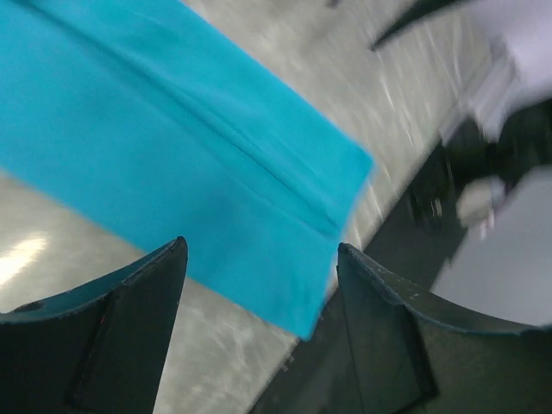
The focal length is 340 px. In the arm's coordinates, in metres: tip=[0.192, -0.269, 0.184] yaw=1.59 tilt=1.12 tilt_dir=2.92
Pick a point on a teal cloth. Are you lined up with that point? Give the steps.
Teal cloth: pixel (139, 118)
Where the gripper would land if it went straight down: (185, 258)
Offset right in the image ≈ -0.049 m
Offset up in the image ≈ 0.118 m
Image right, in the arm's axes = (cos(yaw), sin(yaw)) = (cos(1.59), sin(1.59)) = (-0.019, 1.000)
Image up, in the arm's axes = (-sin(yaw), cos(yaw)) = (-1.000, -0.019)
Move = offset right * image right + offset up * image up = -0.049 * (-0.019, 1.000) + 0.118 * (-1.000, -0.019) = (-0.117, -0.051) m
New position = tip + move = (0.192, -0.269) + (-0.117, -0.051) = (0.075, -0.320) m
Distance to move = sqrt((-0.117)^2 + (-0.051)^2) = 0.128 m
Lined up (within 0.02 m)? 0.128 >= 0.02, so no
